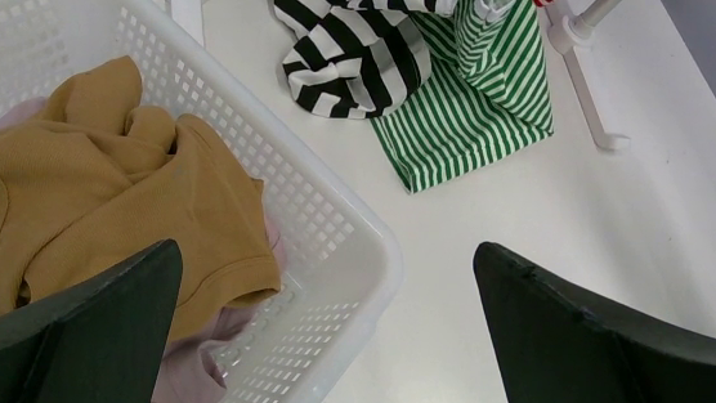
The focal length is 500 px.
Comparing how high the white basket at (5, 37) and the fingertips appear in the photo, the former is higher.
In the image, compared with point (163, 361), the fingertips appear higher.
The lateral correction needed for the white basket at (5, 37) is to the left.
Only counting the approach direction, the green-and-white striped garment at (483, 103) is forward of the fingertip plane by 320 mm.
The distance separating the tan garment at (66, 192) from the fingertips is 194 mm.
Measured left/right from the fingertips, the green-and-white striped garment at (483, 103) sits 151 mm to the right.
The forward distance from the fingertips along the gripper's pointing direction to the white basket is 230 mm.
